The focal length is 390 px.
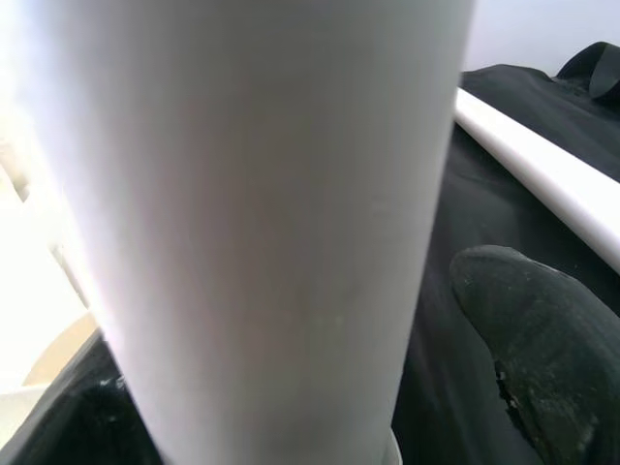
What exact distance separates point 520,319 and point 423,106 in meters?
0.046

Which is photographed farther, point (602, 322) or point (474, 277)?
point (474, 277)

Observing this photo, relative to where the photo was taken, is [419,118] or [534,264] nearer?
[419,118]

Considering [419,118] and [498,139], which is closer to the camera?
[419,118]

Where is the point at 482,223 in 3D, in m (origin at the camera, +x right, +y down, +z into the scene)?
(0.093, -0.001, 0.210)

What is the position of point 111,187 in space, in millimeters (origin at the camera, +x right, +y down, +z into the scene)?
(-23, -4, 45)

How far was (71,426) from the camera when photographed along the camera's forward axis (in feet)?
0.176

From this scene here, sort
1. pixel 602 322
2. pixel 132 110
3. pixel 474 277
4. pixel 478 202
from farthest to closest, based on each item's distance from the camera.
pixel 478 202 → pixel 474 277 → pixel 602 322 → pixel 132 110

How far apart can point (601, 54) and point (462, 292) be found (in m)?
0.494

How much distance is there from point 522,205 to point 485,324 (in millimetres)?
171

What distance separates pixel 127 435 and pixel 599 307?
79 mm

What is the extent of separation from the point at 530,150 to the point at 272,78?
253mm

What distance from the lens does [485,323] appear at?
7.8 cm

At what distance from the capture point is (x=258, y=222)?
45 millimetres

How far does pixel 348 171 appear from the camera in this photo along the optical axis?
0.044 metres

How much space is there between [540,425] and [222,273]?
0.056m

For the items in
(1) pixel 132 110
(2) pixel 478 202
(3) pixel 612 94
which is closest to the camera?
(1) pixel 132 110

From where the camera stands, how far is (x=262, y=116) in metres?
0.040

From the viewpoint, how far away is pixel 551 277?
0.235 feet

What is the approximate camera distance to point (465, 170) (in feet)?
0.860

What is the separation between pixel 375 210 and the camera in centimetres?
4.7

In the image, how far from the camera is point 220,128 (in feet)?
0.133

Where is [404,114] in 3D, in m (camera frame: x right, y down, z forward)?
(0.011, -0.013, 0.045)
